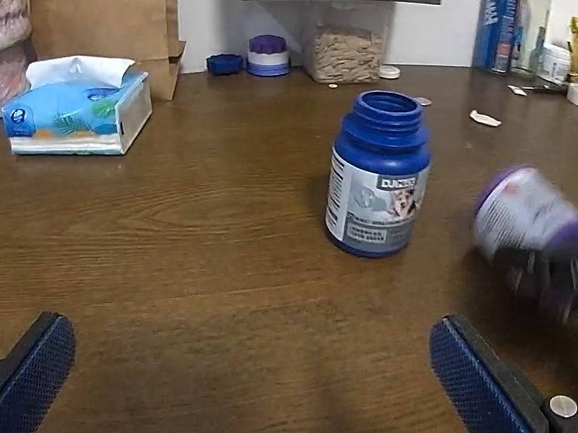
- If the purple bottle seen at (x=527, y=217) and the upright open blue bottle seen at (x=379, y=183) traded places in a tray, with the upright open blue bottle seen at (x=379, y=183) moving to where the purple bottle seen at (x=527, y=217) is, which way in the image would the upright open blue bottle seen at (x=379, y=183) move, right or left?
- right
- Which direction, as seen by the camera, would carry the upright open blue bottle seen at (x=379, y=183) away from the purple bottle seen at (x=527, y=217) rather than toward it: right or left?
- left
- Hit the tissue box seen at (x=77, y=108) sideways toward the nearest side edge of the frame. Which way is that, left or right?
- left
